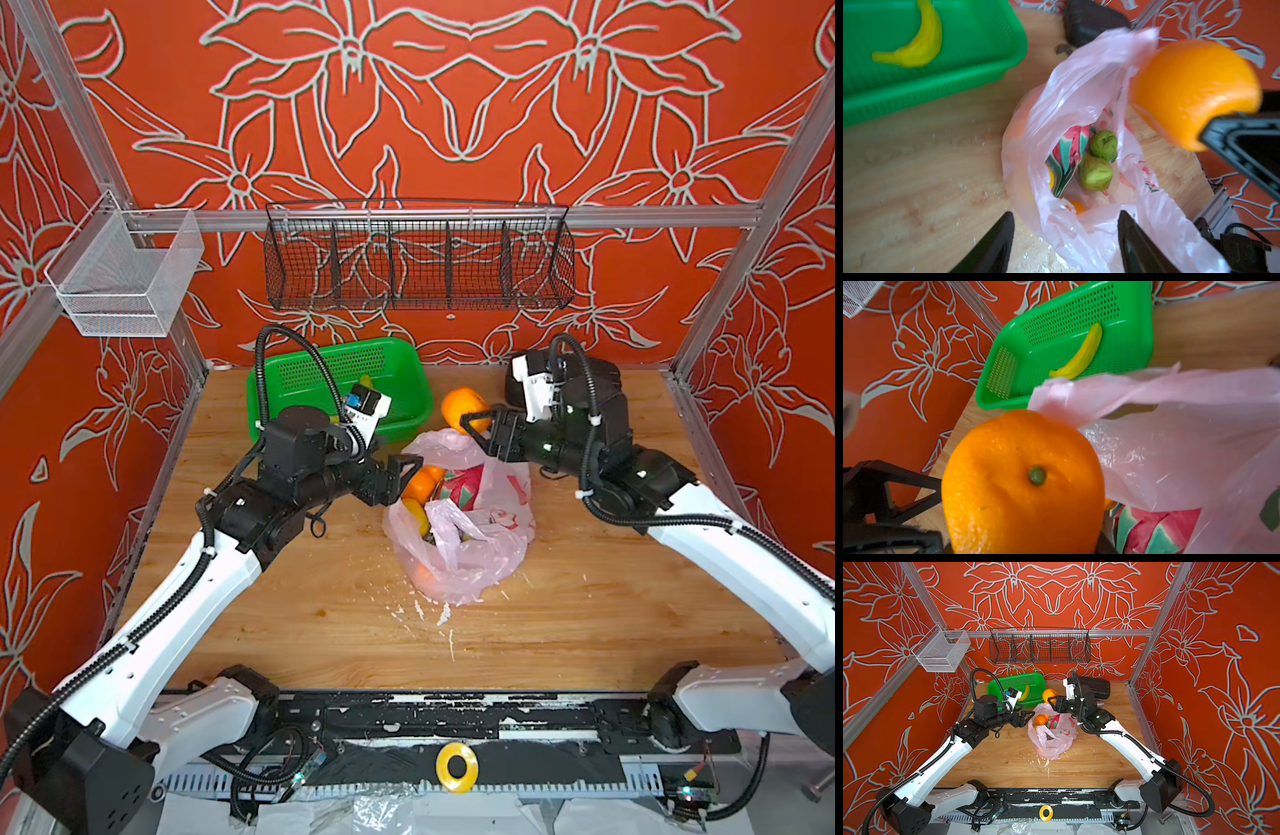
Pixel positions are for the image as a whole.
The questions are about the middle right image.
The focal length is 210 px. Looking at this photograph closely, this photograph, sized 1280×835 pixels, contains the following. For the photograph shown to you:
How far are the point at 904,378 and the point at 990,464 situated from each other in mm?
639

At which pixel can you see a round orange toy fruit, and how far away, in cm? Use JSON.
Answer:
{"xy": [1020, 499], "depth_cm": 7.3}

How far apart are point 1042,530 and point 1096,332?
0.462m

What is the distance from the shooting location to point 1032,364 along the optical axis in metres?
0.578

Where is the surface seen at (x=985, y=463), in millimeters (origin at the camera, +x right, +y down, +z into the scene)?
(-28, 16, 74)

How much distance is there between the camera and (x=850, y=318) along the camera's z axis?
425mm

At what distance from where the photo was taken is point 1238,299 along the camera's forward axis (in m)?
0.401

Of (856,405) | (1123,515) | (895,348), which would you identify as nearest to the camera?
(856,405)

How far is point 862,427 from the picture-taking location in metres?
0.471

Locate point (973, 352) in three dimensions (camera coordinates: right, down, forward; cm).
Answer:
(-31.6, -21.5, 70.6)

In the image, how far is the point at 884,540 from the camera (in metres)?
0.120

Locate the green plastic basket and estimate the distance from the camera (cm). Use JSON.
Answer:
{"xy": [1060, 310], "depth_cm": 49.9}

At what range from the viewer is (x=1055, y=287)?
1.787 feet

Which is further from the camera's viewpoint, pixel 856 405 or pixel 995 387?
pixel 995 387

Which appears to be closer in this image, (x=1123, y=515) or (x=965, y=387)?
(x=1123, y=515)

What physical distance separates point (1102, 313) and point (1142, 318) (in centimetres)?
16.3

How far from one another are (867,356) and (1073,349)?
520 millimetres

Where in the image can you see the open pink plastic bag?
(1208, 450)

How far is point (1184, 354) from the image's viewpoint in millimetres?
399

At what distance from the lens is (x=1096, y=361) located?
18.58 inches
